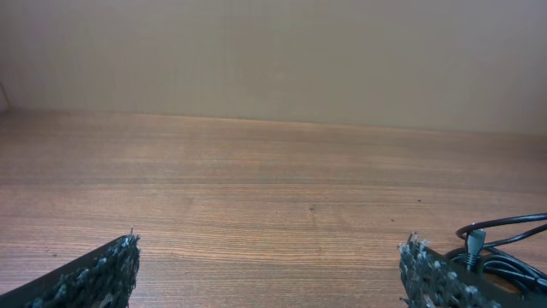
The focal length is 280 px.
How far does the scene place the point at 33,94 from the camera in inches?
23.32

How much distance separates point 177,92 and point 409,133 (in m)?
0.520

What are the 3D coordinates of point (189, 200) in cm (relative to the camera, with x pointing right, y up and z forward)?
(-11.4, -6.2, 37.3)

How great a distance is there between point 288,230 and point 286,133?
0.271 meters

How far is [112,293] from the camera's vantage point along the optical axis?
8.2 centimetres

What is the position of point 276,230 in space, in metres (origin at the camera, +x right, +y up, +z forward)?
(0.003, -0.092, 0.337)

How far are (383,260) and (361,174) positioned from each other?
176 mm

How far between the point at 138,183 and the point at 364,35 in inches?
19.21

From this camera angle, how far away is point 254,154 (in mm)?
492

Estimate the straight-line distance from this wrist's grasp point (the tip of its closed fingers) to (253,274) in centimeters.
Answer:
20.8

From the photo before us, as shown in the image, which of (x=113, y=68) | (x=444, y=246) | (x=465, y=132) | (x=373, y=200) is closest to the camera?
(x=444, y=246)

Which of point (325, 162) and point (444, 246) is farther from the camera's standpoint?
point (325, 162)

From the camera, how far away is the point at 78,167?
16.56 inches

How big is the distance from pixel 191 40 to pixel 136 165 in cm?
27.1

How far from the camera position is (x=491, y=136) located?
635 mm

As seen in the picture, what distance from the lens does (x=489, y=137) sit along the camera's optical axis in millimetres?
629

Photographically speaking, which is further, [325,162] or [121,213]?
[325,162]

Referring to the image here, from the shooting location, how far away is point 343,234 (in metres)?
0.339

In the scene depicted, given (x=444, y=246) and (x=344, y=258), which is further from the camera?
(x=444, y=246)

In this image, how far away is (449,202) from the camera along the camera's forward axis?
0.409m

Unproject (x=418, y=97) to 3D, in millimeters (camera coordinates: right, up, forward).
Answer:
(320, 128, 610)

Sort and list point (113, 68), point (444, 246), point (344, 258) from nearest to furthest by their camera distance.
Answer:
point (344, 258), point (444, 246), point (113, 68)

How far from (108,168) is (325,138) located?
389 mm

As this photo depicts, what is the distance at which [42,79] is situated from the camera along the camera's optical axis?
57.7 cm

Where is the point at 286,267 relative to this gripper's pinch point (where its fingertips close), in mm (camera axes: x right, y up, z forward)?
(15, -85, 198)

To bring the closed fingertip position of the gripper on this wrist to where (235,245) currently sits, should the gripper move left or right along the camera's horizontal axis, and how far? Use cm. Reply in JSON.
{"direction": "left", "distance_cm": 4.2}

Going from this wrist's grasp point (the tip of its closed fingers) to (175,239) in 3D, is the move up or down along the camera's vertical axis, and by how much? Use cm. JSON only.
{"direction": "down", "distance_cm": 6.3}
